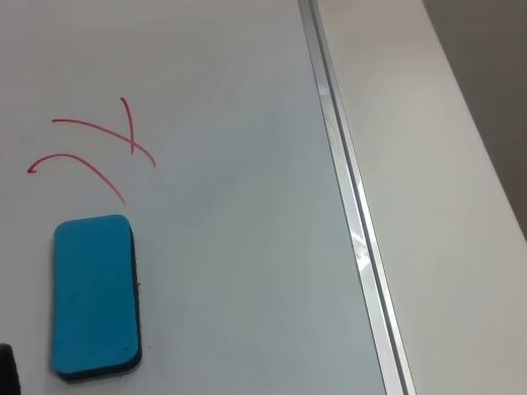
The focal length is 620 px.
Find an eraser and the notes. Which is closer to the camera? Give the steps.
Eraser: pixel (92, 296), depth: about 39.8 cm
Notes: pixel (132, 138), depth: about 52.1 cm
Comparison: 39.8 < 52.1
Closer to the camera: eraser
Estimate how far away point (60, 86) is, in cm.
56.0
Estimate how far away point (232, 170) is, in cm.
50.1
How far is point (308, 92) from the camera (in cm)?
56.5
